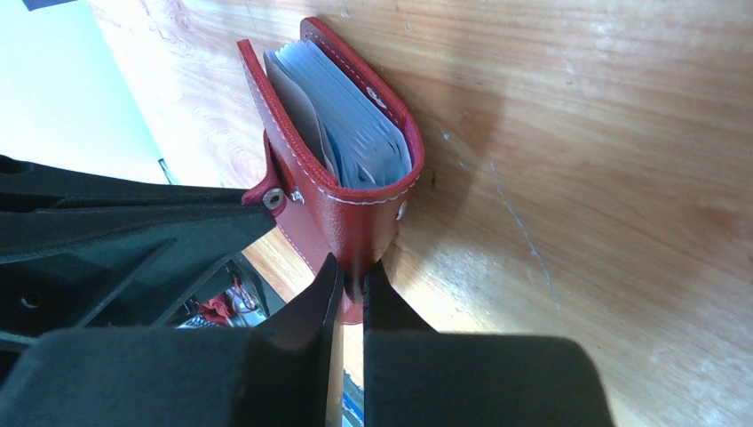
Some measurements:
1. How far are the gripper fingertips from the card holder @ (338, 220) in mm?
51
